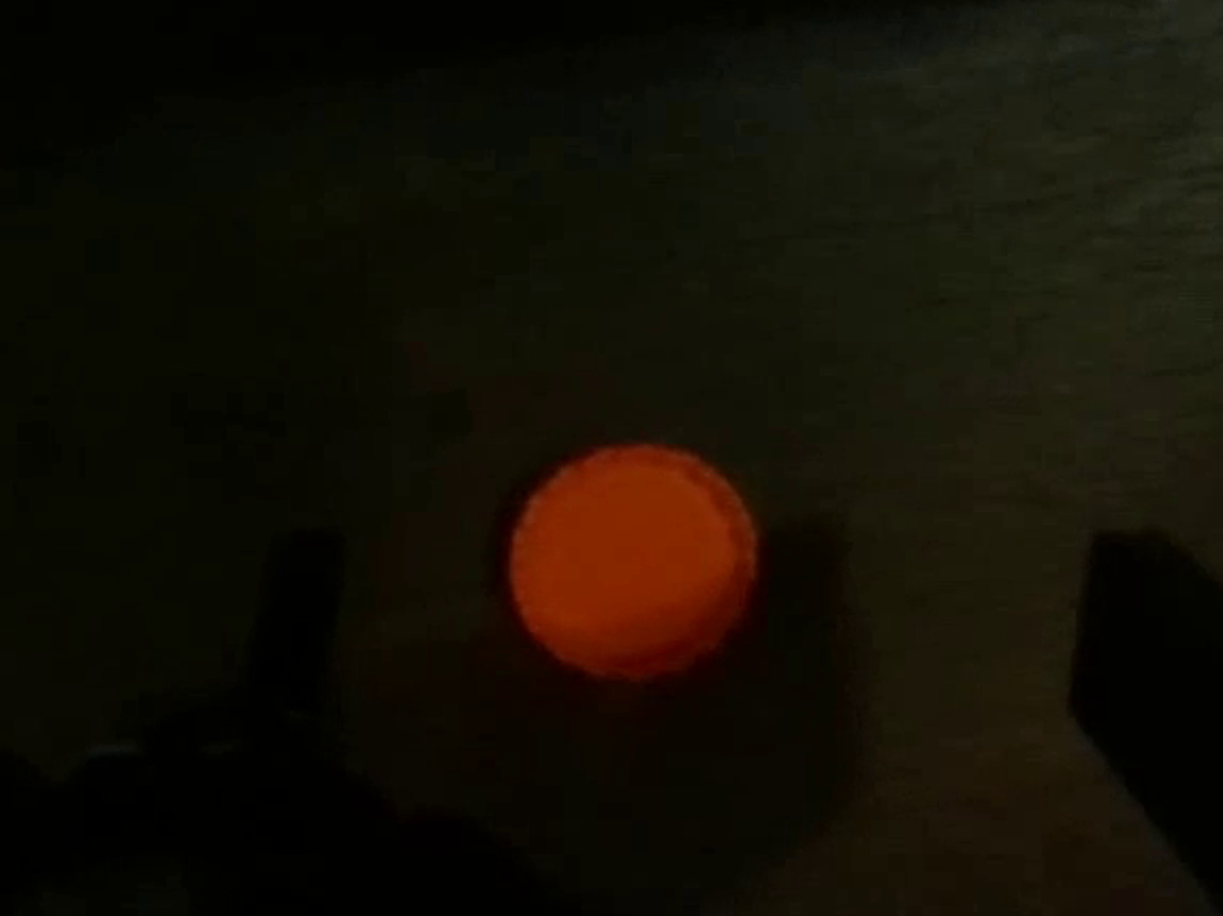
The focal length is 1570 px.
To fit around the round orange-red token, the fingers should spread 32 mm.
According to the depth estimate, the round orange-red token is 204 mm from the camera.
